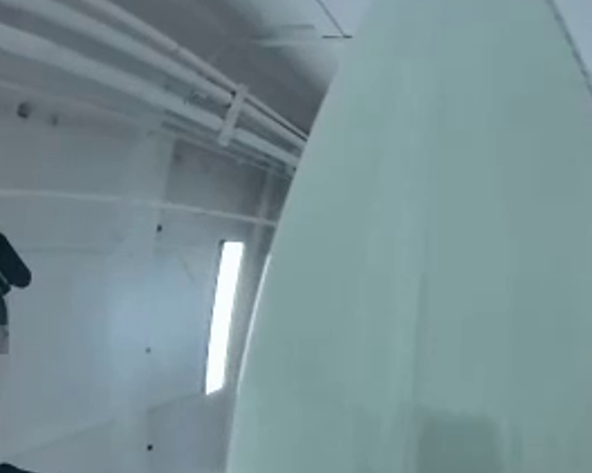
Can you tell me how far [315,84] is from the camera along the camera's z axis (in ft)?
8.71

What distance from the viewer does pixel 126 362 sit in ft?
9.61

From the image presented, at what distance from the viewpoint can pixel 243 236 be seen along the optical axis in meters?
3.83

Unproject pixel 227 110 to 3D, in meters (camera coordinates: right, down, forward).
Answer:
(-0.427, -0.748, 2.212)

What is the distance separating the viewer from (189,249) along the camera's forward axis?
10.974 feet

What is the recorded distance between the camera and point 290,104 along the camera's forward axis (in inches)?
126.07

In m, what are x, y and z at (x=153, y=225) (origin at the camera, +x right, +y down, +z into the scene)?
(-1.167, -0.124, 3.015)

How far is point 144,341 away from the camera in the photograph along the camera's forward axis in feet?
10.09

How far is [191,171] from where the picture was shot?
3188 mm

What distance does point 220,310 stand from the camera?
269.2 centimetres

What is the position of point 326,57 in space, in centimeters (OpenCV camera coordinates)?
(12.3, -111.4, 217.4)

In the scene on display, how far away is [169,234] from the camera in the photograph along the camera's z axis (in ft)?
10.33
